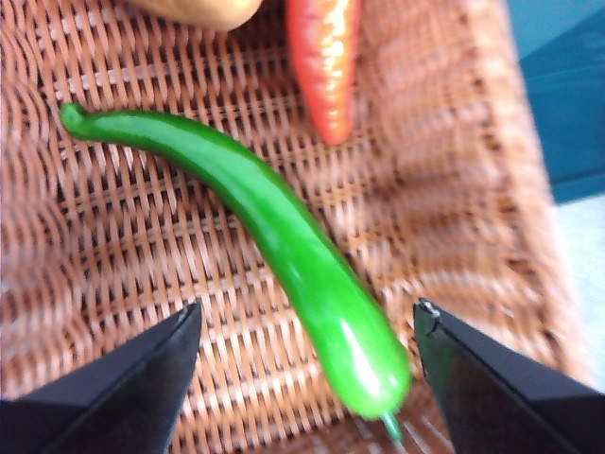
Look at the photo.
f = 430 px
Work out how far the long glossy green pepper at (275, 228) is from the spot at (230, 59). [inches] 3.1 inches
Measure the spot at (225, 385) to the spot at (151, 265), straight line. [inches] 2.2 inches
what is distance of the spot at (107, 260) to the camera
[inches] 6.6 inches
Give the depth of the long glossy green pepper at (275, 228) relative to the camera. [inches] 6.0 inches
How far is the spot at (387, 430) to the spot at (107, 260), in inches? 5.1 inches
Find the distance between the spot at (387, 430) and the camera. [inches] 6.8 inches
